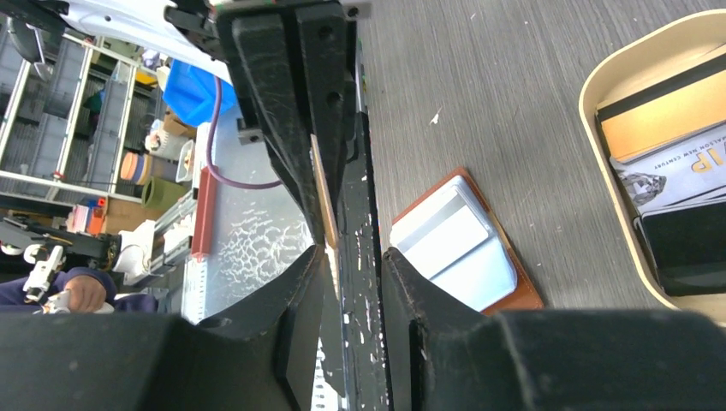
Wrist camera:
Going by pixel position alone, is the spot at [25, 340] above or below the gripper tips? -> below
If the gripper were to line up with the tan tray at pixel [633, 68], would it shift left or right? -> right
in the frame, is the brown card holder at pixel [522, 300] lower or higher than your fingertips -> lower
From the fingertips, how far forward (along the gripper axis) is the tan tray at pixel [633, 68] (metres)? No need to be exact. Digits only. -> 0.17
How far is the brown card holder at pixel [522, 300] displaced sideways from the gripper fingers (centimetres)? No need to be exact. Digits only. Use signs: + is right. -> +13
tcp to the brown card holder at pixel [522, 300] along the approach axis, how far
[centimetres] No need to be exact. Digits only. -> 5
